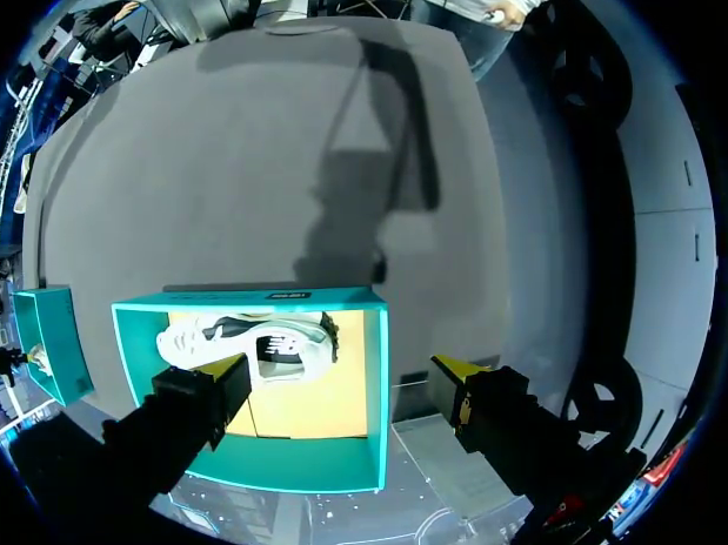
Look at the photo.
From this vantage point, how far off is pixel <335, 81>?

Close to 14.1 inches.

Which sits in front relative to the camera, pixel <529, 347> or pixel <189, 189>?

I'd say pixel <189, 189>.

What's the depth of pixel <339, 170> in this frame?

Approximately 14.6 inches.

